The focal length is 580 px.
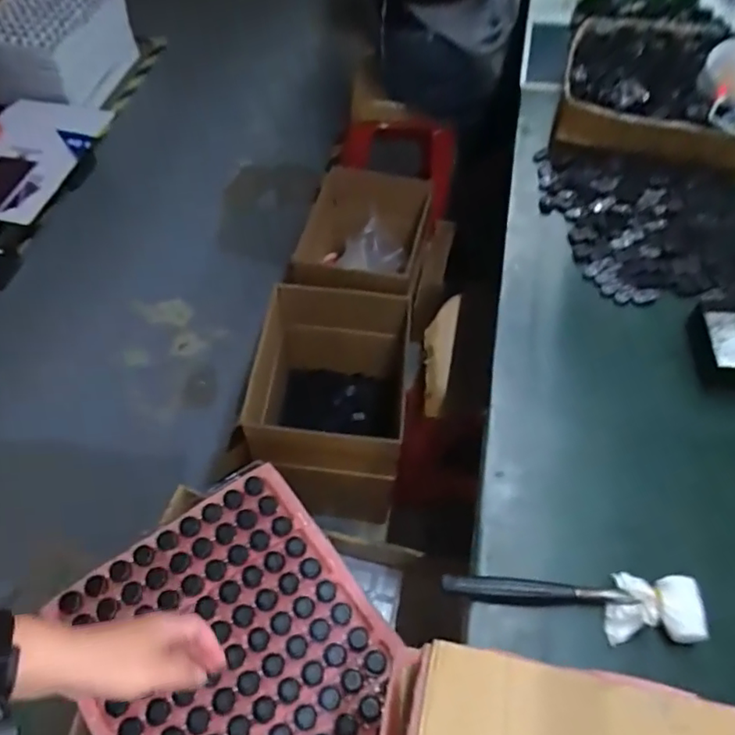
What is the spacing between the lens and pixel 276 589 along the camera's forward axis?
790mm

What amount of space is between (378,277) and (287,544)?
68.7cm

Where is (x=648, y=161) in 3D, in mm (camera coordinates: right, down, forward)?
(406, -297, 892)

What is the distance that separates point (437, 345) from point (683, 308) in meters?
0.422

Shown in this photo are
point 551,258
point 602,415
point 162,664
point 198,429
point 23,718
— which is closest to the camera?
point 162,664

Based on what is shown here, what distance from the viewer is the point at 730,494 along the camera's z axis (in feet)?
2.125

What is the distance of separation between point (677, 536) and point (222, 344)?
47.36 inches

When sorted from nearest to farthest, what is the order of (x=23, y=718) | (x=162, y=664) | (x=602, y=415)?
(x=162, y=664)
(x=602, y=415)
(x=23, y=718)

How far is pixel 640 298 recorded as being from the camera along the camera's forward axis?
77.8cm

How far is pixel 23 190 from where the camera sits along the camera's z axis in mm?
1727

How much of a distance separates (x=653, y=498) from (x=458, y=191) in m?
1.021

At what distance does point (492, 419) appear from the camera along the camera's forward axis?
693 millimetres

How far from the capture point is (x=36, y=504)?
154.6cm

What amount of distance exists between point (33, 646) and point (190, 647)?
0.140m

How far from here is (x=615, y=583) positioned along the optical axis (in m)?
0.567

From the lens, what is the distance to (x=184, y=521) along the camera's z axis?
32.60 inches

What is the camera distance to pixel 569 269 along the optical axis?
81.1 centimetres

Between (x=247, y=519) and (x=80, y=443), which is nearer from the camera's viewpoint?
(x=247, y=519)

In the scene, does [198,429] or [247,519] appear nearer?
[247,519]

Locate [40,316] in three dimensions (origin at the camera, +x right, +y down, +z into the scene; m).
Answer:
(-0.938, -0.143, 1.618)

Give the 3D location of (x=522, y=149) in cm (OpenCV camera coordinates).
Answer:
(24.0, -33.9, 95.1)

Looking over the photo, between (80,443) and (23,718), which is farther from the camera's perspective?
(80,443)

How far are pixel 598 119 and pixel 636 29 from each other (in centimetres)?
21.7
